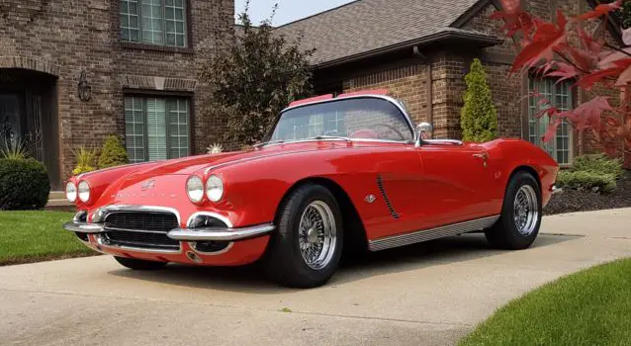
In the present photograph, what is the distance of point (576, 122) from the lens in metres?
1.57

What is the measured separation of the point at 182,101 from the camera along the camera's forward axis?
14444mm

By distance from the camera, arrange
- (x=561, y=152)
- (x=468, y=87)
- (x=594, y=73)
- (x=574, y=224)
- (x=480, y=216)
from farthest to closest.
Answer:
(x=561, y=152) > (x=468, y=87) > (x=574, y=224) > (x=480, y=216) > (x=594, y=73)

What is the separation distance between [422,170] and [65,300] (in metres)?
2.83

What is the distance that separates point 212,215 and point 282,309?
0.75 metres

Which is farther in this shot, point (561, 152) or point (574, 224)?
point (561, 152)

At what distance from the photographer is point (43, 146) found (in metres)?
12.8

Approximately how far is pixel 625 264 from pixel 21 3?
11.3m

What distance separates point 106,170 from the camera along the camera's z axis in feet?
17.1

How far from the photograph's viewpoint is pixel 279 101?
12.7m

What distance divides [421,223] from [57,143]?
379 inches

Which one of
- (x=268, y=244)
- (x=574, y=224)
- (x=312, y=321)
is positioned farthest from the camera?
(x=574, y=224)

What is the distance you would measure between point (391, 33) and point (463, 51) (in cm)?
194

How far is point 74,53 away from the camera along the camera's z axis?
493 inches

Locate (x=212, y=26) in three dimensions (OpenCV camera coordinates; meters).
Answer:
(-2.44, -3.46, 14.83)

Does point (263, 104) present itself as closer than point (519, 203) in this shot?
No

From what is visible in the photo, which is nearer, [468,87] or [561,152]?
[468,87]

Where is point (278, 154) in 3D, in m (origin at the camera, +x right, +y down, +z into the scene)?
(-0.25, -0.13, 4.32)

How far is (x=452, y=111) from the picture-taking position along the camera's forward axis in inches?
473

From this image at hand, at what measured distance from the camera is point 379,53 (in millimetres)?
12709

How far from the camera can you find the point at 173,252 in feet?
13.6

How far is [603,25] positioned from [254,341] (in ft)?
7.20

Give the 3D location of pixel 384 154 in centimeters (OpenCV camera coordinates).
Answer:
(53, -14, 487)
